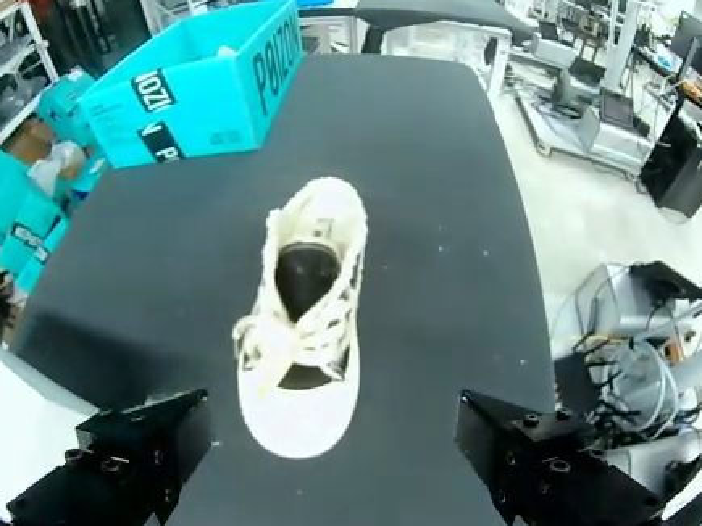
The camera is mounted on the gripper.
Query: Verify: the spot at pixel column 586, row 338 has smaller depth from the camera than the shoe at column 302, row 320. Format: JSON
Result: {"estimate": false}
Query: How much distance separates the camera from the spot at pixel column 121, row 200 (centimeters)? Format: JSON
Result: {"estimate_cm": 43.5}
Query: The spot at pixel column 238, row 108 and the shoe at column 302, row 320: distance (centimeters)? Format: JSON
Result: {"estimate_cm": 32.8}
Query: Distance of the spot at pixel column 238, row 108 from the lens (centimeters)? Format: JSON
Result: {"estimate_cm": 40.8}
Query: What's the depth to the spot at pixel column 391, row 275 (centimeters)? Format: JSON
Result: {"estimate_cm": 34.3}
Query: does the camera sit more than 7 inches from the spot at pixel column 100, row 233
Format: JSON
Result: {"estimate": true}
